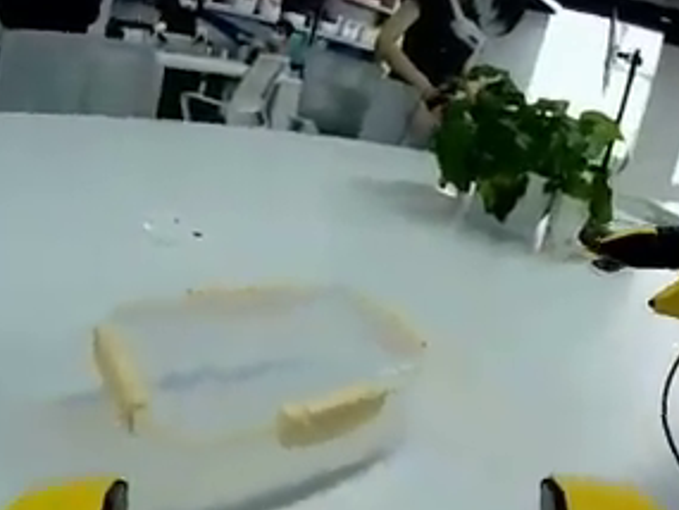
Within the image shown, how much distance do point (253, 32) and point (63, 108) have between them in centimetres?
468.7

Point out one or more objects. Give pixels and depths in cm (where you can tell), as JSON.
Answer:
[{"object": "clear plastic food container", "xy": [248, 380]}, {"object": "potted green plant", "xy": [527, 144], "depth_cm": 77.2}]

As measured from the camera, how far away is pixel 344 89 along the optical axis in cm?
235.2

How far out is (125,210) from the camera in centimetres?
55.1

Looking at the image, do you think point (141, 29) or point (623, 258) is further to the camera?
point (141, 29)

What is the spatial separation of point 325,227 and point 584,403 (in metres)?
0.398

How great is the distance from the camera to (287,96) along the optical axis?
10.337ft

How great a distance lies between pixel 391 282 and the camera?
1.858ft

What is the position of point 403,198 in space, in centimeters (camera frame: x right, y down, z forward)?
(12.1, -10.6, 94.8)

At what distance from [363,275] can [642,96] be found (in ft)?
19.498

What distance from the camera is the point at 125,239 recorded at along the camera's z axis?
0.486 meters

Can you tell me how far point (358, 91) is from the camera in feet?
7.526

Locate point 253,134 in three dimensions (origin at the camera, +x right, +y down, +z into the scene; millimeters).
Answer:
(-204, -283, 1159)

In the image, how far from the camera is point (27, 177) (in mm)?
566

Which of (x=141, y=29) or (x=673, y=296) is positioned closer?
(x=673, y=296)

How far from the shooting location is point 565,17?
17.132 ft

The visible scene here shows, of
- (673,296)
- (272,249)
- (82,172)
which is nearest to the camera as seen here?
(673,296)

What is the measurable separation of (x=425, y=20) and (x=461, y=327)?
5.008ft
